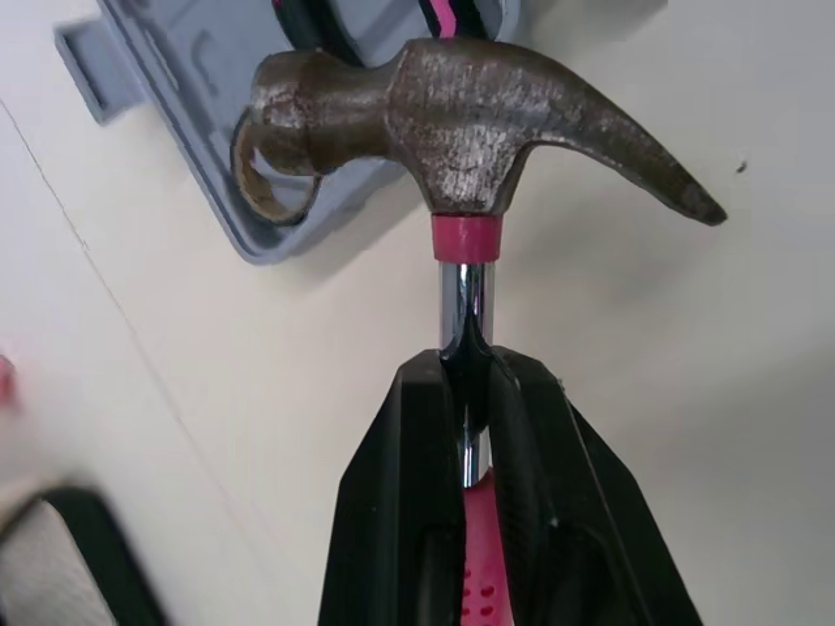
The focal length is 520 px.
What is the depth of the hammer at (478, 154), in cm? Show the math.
Real span ≈ 2.8 cm
Edges: (478, 216), (479, 41)
Apparent span = √((479 − 478)² + (216 − 41)²) = 175 px
Distance = focal length × real span ÷ apparent span = 520 × 2.8 ÷ 175 = 8.3 cm
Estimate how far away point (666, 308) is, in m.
0.132
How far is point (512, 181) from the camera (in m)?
0.088
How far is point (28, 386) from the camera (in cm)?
31.2
